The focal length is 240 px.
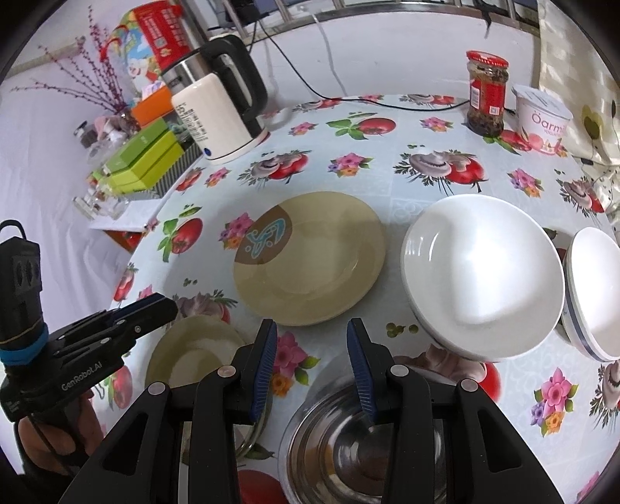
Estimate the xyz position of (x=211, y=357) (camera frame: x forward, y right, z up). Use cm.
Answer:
(20.2, -9.3, -8.9)

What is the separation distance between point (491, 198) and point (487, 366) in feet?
0.406

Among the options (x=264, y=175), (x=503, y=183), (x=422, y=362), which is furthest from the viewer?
(x=264, y=175)

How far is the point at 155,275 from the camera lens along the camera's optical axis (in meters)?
0.310

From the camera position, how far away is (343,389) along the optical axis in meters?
0.129

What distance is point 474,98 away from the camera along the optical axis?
0.224 m

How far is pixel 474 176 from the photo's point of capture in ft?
0.735

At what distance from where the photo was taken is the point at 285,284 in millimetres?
220

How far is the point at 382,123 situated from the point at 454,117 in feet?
0.450

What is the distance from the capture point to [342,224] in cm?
23.1

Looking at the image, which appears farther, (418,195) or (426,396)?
(418,195)

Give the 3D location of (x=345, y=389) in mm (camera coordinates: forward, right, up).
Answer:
(129, 22, -77)

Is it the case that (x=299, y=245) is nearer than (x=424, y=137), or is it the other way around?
(x=299, y=245)

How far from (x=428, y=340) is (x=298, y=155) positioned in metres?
0.316

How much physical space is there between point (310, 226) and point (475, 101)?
0.316 m

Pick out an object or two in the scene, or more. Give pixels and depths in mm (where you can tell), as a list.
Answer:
- steel bowl (364, 446): 131 mm
- smaller white bowl (599, 291)
- tan plate (194, 357): 209 mm
- large white bowl (483, 275): 158 mm

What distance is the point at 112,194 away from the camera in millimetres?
540

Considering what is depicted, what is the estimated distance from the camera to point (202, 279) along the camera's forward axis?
27.0 cm
